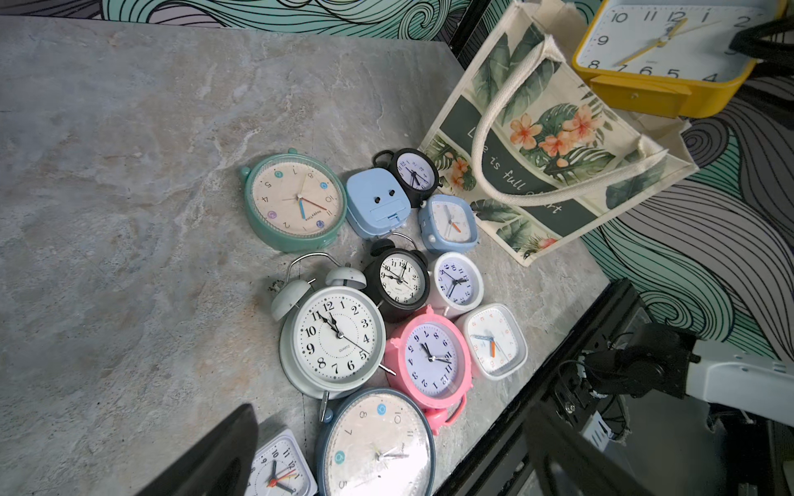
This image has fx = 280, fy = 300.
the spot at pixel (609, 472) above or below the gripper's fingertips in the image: Below.
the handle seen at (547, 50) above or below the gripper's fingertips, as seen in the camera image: Above.
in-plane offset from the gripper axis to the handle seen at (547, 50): Right by 170 mm, up by 136 mm.
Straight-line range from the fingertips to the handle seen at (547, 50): 372 mm.
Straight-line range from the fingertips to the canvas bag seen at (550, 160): 386 mm.
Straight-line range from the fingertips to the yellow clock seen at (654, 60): 418 mm.
